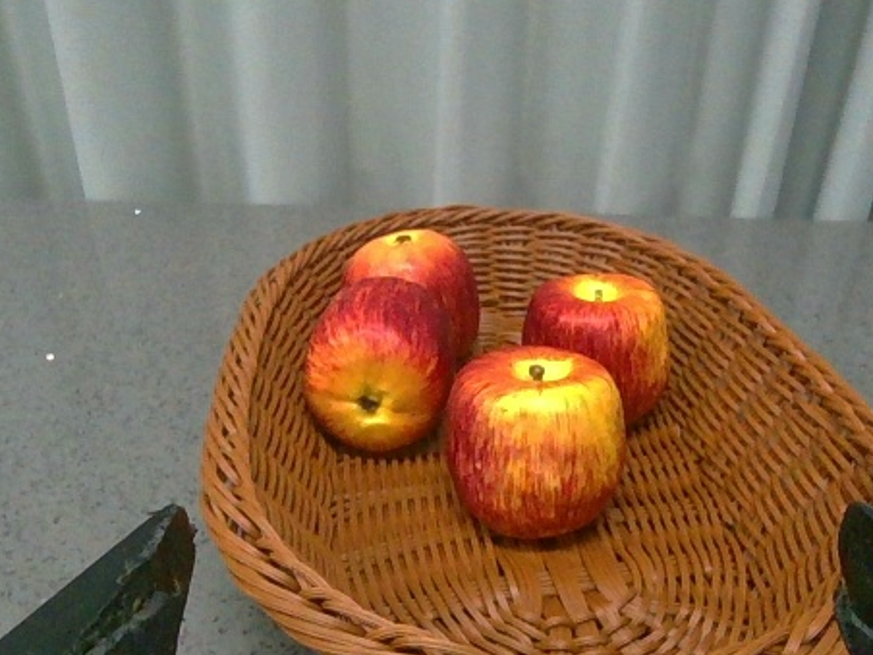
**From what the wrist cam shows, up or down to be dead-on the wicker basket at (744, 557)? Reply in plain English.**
Judging by the wrist camera, the tool tip reaches alignment with the wicker basket at (744, 557) by moving down.

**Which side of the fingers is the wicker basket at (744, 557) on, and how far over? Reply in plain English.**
The side offset from the fingertips to the wicker basket at (744, 557) works out to 10.7 centimeters to the right.

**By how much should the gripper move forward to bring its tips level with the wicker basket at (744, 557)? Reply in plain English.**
Along where the gripper points, the separation between its tips and the wicker basket at (744, 557) is 13.3 centimeters.

